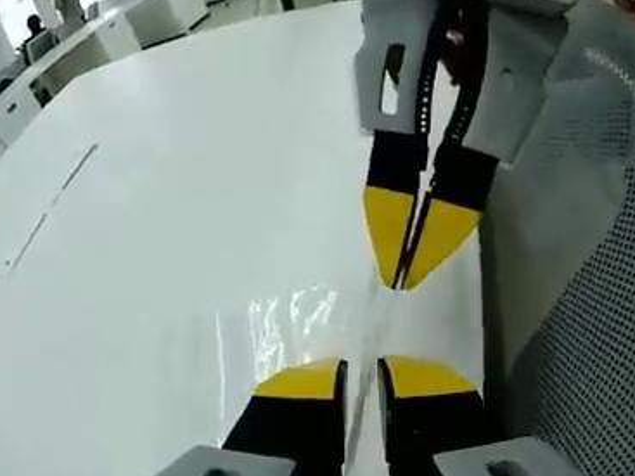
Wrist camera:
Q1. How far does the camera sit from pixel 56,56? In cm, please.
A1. 212.0 cm

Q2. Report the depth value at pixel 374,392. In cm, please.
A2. 21.1 cm

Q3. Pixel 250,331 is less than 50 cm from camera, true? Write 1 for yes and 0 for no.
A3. 1

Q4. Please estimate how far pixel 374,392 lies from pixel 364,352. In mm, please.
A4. 29 mm

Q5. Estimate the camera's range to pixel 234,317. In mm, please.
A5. 272 mm

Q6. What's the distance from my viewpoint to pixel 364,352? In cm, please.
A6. 23.0 cm

